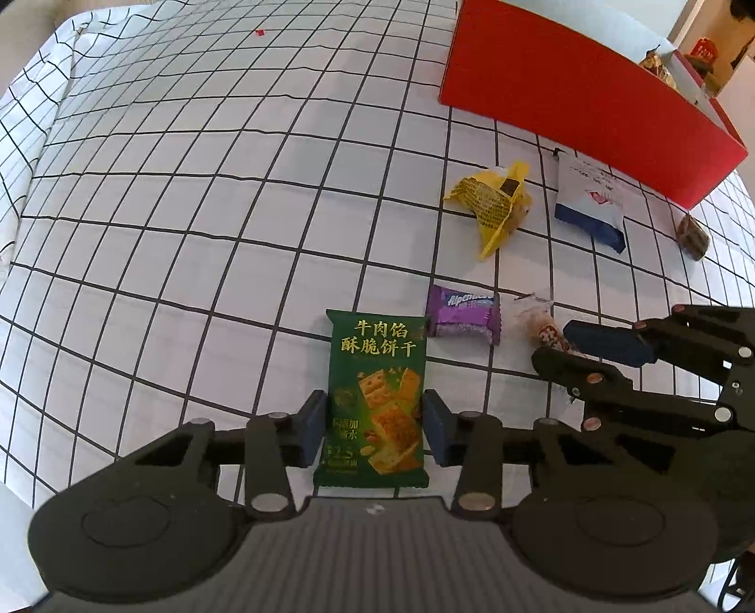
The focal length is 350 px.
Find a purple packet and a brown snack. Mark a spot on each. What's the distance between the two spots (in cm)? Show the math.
Purple packet: pixel (454, 313), depth: about 18.3 cm
Brown snack: pixel (397, 428), depth: about 14.5 cm
Gap in the image plane: about 5.9 cm
Depth gap = 18.3 - 14.5 = 3.8 cm
Total distance = sqrt(gap in the image plane^2 + depth gap^2) = sqrt(5.9^2 + 3.8^2) = 7.0 cm
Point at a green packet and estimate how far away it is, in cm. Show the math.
Pixel: (373, 437)
Edges: (370, 487), (383, 315)
Apparent span = sqrt((383 - 370)^2 + (487 - 315)^2) = 172 px
Actual span: about 7.7 cm
Depth = focal length * actual span / apparent span = 350 * 7.7 / 172 = 15.7 cm
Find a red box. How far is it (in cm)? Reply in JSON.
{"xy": [520, 69], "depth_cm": 19.3}
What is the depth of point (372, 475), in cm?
13.9
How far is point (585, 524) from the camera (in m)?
0.047
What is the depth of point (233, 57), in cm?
27.0
